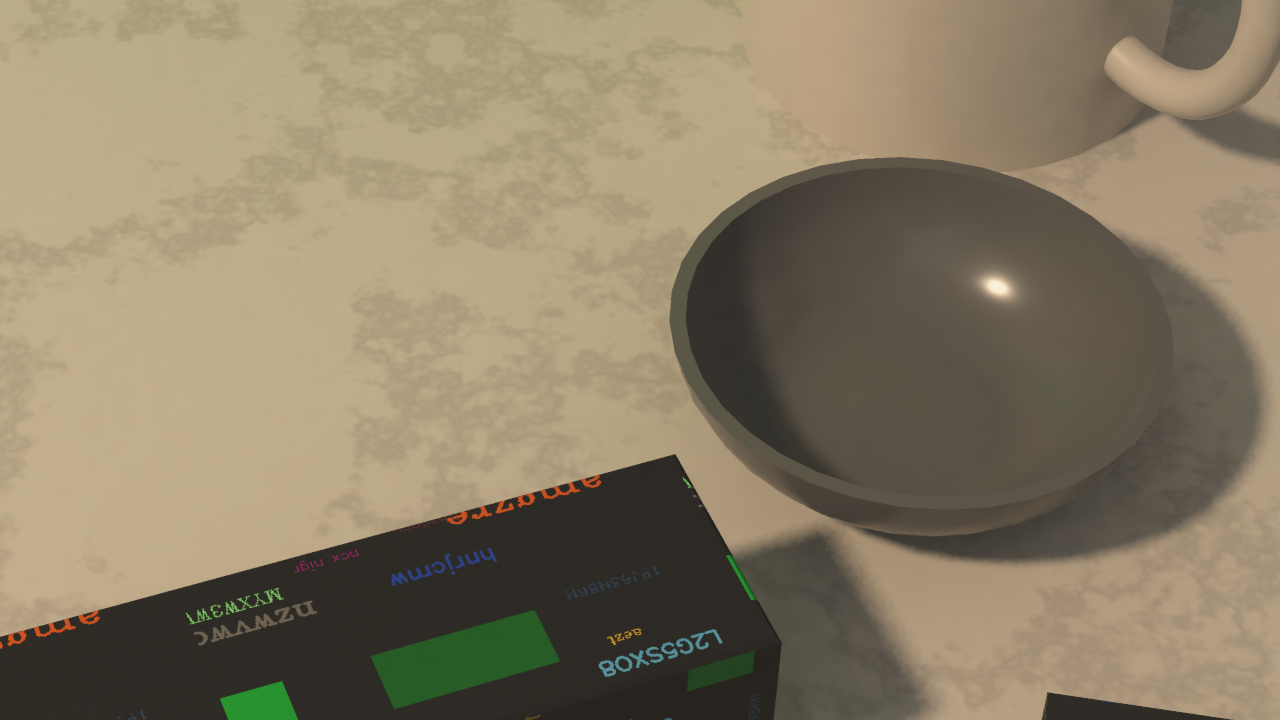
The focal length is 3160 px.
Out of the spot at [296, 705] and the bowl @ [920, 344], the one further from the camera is the bowl @ [920, 344].
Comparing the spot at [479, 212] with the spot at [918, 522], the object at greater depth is the spot at [479, 212].
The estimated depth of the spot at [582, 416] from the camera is 0.600 m.
